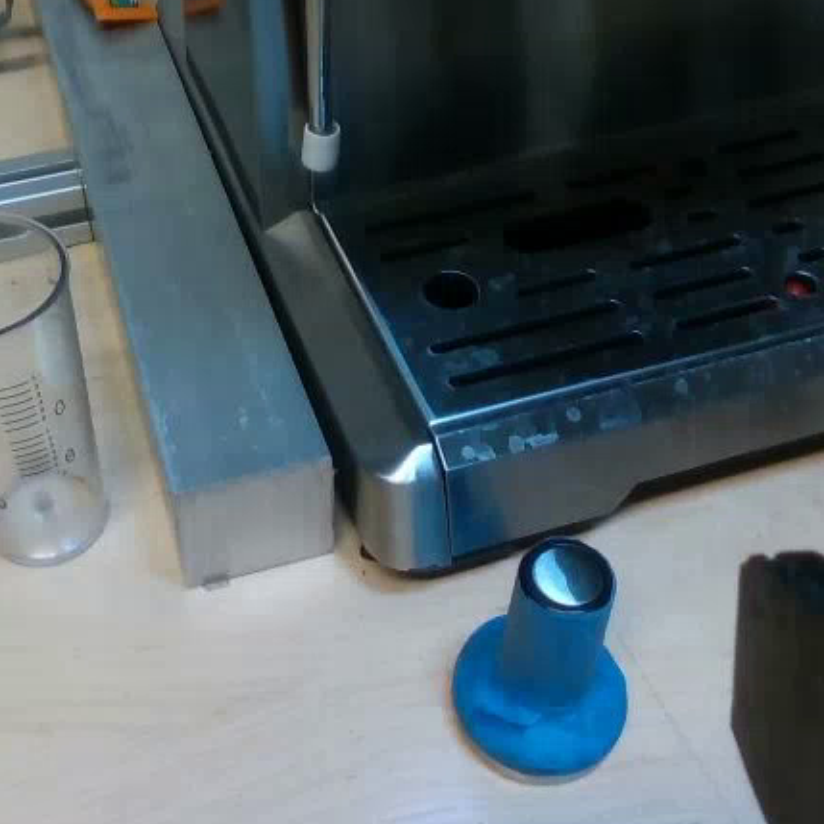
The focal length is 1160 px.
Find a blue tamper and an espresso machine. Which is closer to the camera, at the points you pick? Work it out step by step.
Blue tamper: at (538, 686), depth: about 32.4 cm
Espresso machine: at (552, 162), depth: about 44.1 cm
Depths: 32.4 < 44.1
Answer: blue tamper
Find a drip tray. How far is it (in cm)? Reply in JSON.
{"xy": [646, 306], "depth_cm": 38.8}
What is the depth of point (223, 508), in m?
0.358
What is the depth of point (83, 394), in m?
0.357
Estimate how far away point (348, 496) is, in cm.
37.1
